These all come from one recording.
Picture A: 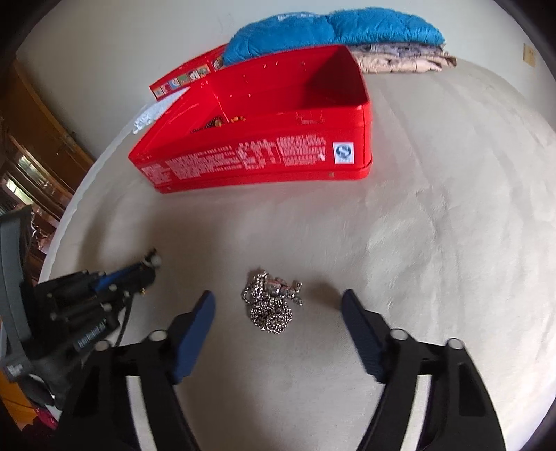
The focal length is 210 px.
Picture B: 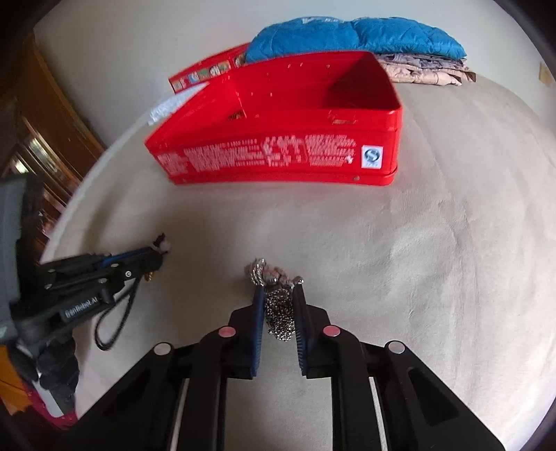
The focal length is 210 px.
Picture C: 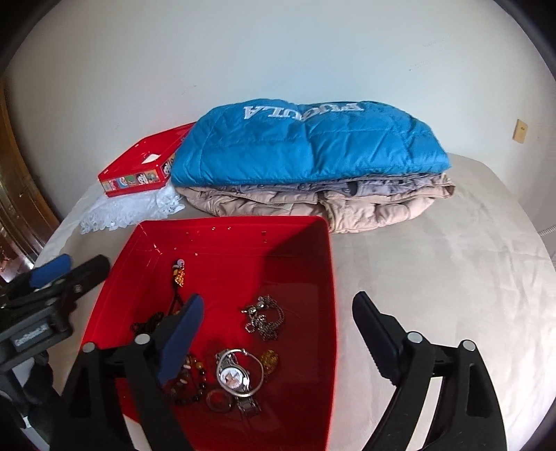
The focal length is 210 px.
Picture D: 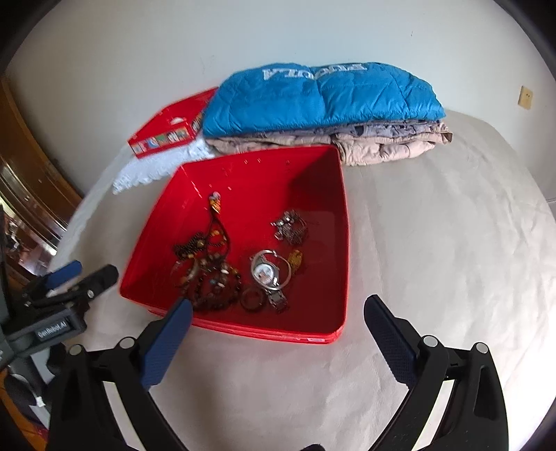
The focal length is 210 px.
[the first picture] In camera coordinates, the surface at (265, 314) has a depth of five inches.
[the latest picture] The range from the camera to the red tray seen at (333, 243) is ten inches.
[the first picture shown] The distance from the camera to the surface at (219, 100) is thirteen inches.
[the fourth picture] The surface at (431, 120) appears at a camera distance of eleven inches.
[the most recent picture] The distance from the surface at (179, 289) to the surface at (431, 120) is twenty inches.
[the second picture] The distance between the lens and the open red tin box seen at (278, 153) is six inches.
